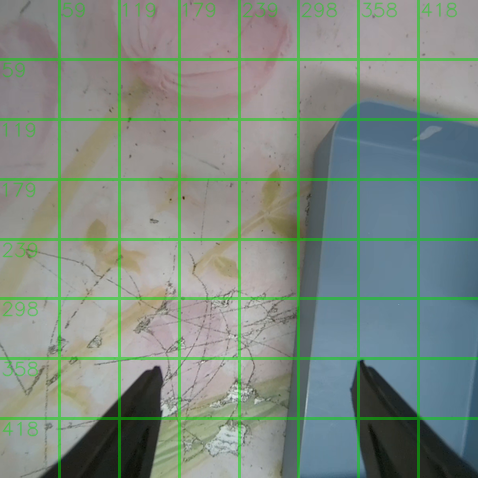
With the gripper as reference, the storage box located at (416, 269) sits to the right.
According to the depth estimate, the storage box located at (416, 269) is 212 millimetres from the camera.
